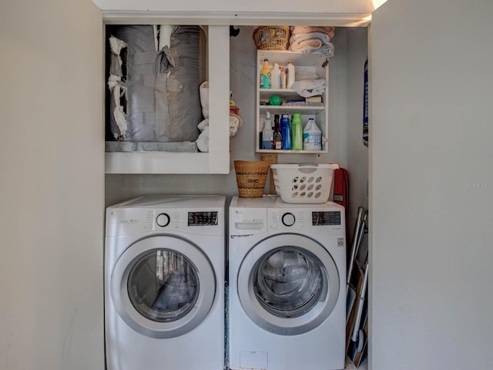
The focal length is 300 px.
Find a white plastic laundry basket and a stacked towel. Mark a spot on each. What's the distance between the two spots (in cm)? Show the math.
White plastic laundry basket: at (303, 182), depth ≈ 179.2 cm
Stacked towel: at (312, 39), depth ≈ 189.2 cm
Gap across the image ≈ 88.9 cm
Depth gap = 189.2 - 179.2 = 10.0 cm
Total distance = sqrt(gap across the image^2 + depth gap^2) = sqrt(88.9^2 + 10.0^2) = 89.5 cm
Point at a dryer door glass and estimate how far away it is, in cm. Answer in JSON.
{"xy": [163, 285], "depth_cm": 178.0}
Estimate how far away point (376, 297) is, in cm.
150.8
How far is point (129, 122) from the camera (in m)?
1.70
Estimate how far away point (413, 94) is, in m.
1.35
